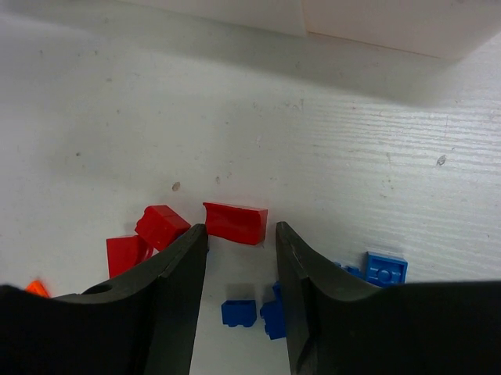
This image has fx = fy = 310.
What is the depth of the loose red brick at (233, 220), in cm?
15.1
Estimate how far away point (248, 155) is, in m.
0.158
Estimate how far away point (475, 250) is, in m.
0.130
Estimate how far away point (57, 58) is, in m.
0.193
